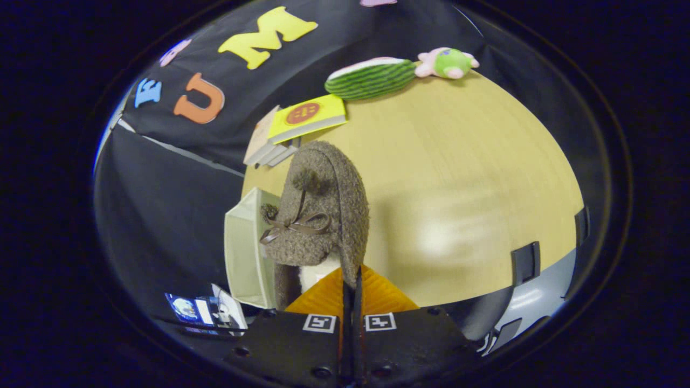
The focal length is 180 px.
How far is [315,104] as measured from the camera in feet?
1.755

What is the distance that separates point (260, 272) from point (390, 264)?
233mm

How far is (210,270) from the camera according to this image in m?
0.870

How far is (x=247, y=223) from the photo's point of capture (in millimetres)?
454

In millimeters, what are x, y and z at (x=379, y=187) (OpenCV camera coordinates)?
(59, -33, 371)

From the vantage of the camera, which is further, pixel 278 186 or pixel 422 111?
pixel 278 186

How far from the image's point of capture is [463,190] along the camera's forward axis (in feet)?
0.886

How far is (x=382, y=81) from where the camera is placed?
367mm

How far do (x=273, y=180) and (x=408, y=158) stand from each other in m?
0.507

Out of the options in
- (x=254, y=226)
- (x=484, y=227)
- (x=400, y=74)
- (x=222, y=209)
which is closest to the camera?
(x=484, y=227)

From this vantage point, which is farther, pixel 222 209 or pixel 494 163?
pixel 222 209

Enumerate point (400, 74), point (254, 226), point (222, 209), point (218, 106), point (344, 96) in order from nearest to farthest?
point (254, 226) < point (400, 74) < point (344, 96) < point (218, 106) < point (222, 209)

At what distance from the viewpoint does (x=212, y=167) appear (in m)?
0.909

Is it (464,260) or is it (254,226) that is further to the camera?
(254,226)

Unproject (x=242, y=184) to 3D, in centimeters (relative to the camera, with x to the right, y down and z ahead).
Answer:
(-80.0, -14.2, 111.8)

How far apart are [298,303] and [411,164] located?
1.117ft

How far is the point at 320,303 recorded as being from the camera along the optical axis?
0.087m

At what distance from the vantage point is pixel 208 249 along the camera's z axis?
893 mm

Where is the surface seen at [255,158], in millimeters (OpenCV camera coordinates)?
(-364, -187, 587)

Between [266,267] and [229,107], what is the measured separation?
0.885 metres

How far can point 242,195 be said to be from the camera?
77.8 centimetres

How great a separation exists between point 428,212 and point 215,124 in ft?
3.578

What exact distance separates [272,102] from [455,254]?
0.947 m
